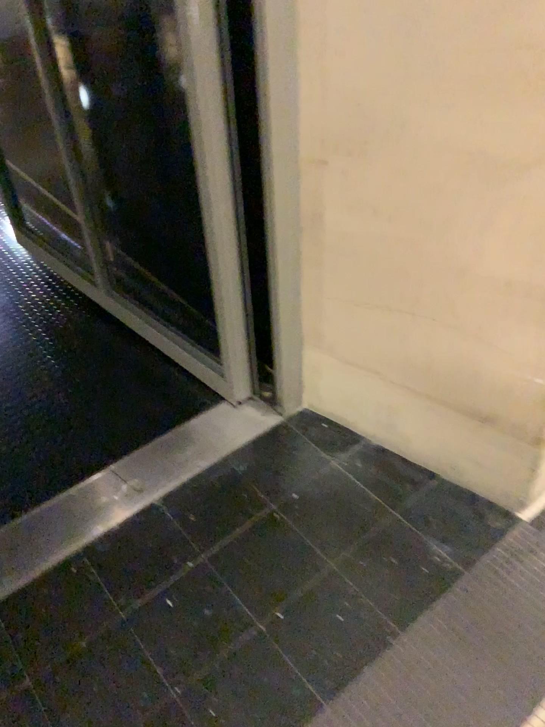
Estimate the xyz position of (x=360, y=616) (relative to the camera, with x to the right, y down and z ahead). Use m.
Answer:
(0.18, 0.52, 1.20)

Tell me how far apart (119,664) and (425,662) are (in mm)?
580

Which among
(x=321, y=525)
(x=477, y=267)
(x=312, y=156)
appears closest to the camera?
(x=477, y=267)

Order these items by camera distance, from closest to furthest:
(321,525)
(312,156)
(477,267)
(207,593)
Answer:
1. (477,267)
2. (312,156)
3. (207,593)
4. (321,525)

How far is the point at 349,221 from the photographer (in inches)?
48.3

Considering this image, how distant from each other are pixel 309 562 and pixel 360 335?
0.51 metres

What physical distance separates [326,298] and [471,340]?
35 cm

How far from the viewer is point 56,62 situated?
5.16 feet

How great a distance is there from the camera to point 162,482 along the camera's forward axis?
149 centimetres

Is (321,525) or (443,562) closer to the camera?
(443,562)

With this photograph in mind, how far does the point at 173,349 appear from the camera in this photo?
1.81m

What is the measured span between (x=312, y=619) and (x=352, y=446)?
1.55 ft

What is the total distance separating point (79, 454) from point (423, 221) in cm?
105

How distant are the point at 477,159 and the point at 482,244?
15cm

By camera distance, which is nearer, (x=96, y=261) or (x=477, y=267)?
(x=477, y=267)

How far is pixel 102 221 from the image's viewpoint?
1.78 meters

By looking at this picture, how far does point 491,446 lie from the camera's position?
4.31 ft

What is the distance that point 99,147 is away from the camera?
1.68 m

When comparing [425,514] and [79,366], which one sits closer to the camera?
[425,514]

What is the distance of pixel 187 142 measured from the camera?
1.30m

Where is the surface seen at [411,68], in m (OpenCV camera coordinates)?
(0.23, -0.47, 0.98)

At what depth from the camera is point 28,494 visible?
1.49 meters

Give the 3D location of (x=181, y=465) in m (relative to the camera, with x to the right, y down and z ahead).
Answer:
(-0.23, 0.28, 1.53)
